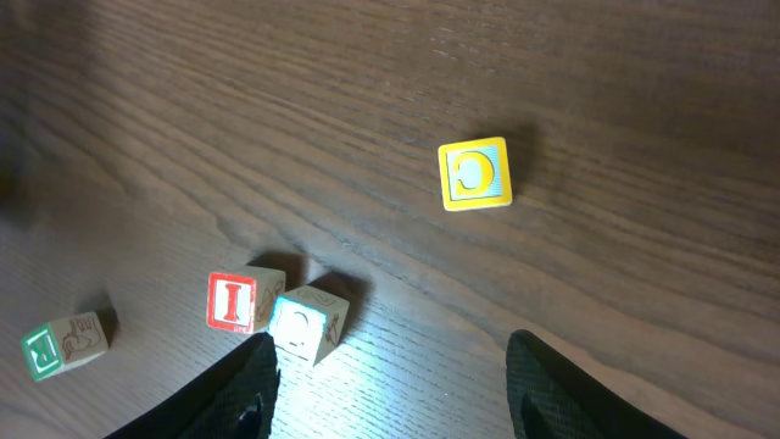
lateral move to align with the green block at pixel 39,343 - 22.1 cm left.
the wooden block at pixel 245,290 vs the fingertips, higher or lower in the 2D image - Higher.
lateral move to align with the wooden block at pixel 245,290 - 7.4 cm left.
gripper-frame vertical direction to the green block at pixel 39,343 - Down.
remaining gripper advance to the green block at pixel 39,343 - 12.0 cm.
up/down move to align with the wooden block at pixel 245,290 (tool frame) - 4.9 cm down.
